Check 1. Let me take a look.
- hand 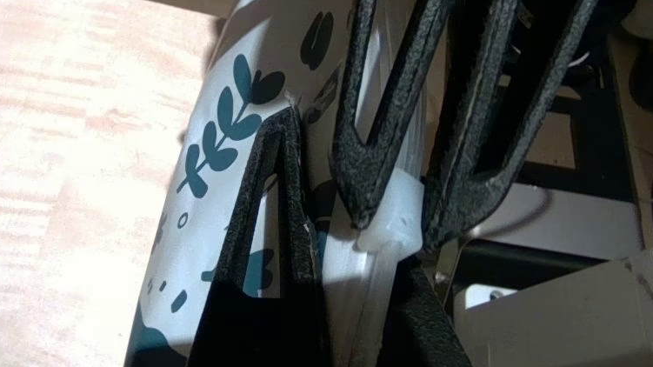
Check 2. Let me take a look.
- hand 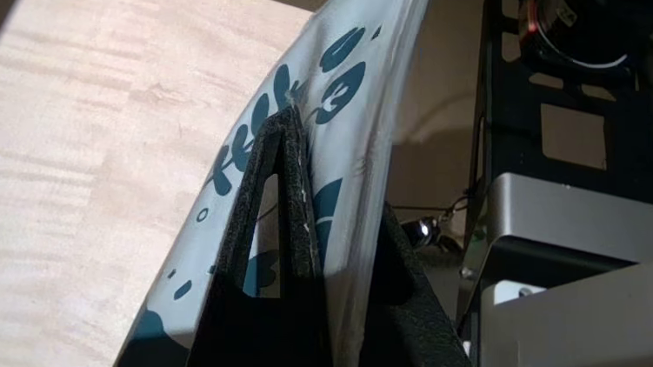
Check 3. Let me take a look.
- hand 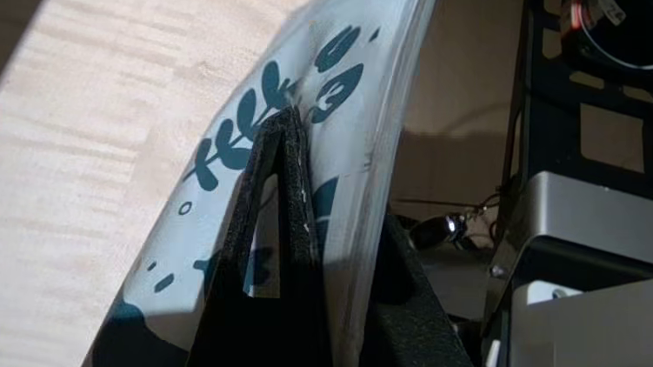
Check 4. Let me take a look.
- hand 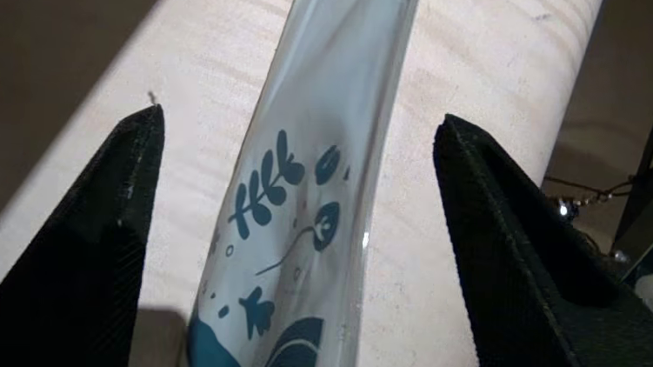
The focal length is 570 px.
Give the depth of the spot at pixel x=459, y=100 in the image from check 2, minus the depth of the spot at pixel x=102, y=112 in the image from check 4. 1.132 metres.
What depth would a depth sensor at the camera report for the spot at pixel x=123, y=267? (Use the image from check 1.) About 0.272 metres.
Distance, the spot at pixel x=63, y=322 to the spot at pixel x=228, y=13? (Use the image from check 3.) About 0.184 metres.
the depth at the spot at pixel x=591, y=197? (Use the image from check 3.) About 0.455 metres.
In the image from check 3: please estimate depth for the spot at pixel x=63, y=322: About 0.233 metres.
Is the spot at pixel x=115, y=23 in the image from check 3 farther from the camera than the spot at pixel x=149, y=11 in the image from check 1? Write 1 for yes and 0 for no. 0
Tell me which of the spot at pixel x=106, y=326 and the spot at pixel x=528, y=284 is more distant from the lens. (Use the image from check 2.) The spot at pixel x=528, y=284.
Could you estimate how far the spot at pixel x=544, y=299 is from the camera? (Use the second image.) About 0.366 metres.
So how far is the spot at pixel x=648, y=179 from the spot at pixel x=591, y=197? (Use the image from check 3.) About 0.065 metres.
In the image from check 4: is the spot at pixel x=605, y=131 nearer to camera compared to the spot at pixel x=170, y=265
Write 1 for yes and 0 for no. 0
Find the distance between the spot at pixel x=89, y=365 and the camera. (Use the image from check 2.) About 0.243 metres.
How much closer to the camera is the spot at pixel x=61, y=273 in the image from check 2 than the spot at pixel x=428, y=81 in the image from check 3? 1.083 metres.
